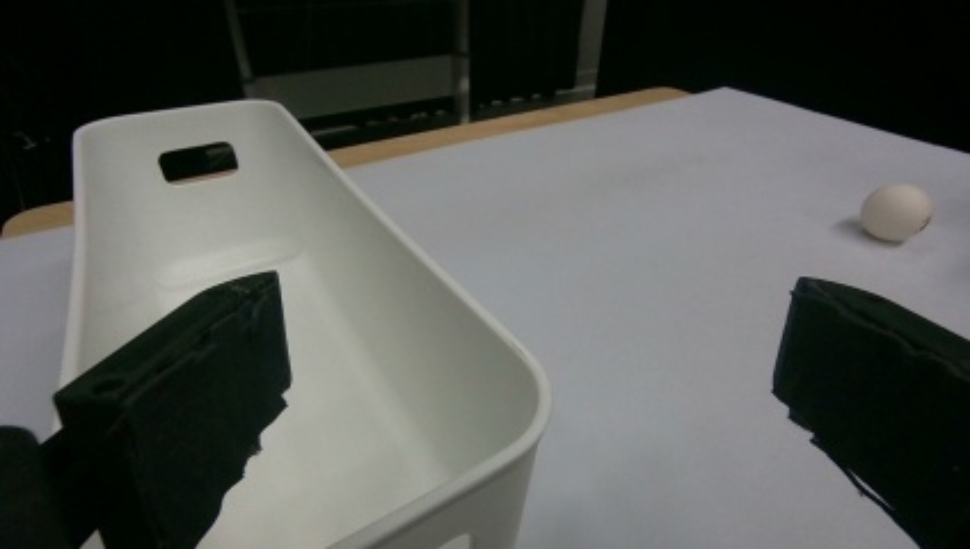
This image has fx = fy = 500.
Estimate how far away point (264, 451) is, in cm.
20.7
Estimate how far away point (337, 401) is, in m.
0.232
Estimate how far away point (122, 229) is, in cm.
26.4
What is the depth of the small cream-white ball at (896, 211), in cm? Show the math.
Real size ≈ 4.0 cm
Edges: (896, 184), (896, 241)
Apparent size = 241 - 184 = 57 px
Depth = focal length * real size / apparent size = 500 * 4.0 / 57 = 35.1 cm
